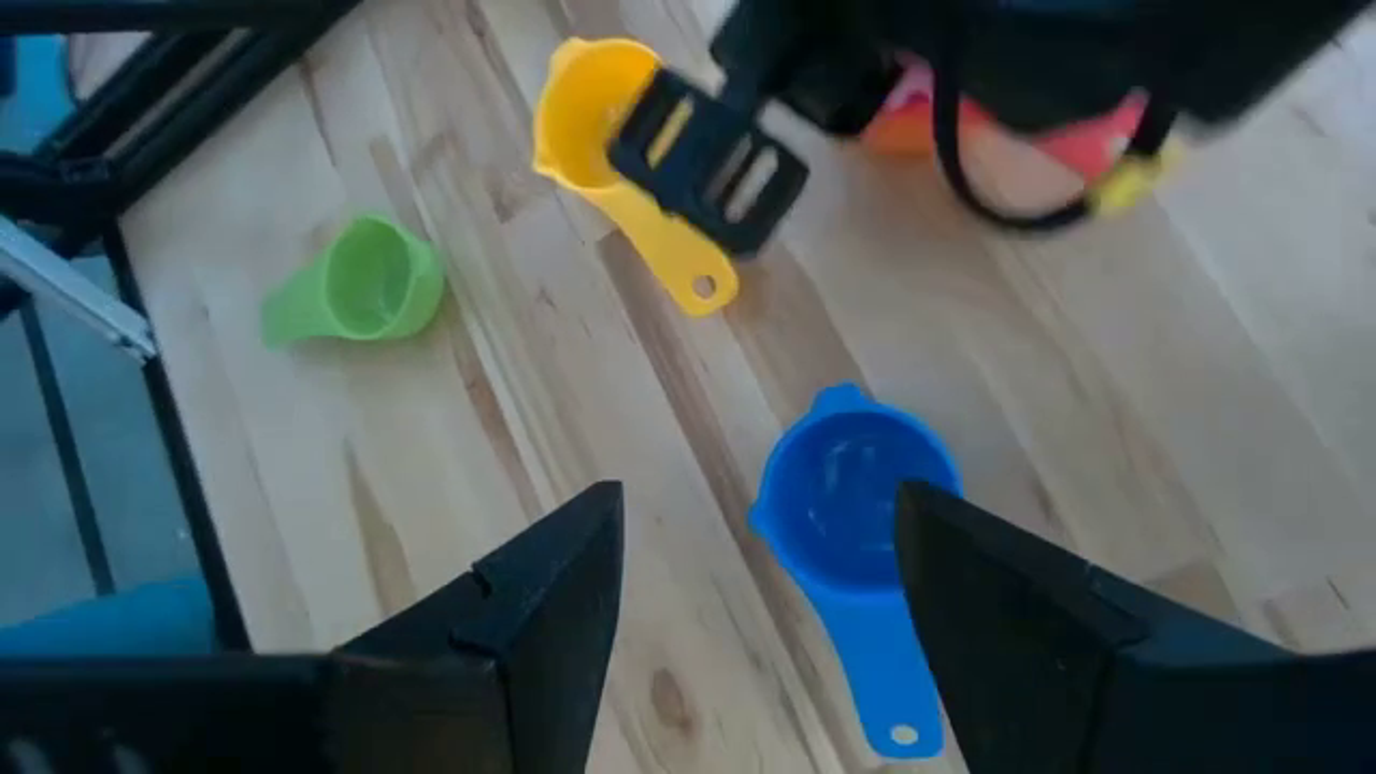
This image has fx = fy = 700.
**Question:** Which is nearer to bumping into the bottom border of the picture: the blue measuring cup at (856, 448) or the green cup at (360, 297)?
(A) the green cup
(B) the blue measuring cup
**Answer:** B

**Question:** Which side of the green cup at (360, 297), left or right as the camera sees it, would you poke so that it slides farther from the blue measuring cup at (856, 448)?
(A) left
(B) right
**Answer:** B

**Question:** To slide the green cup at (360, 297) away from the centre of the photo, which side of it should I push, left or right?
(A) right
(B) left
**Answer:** A

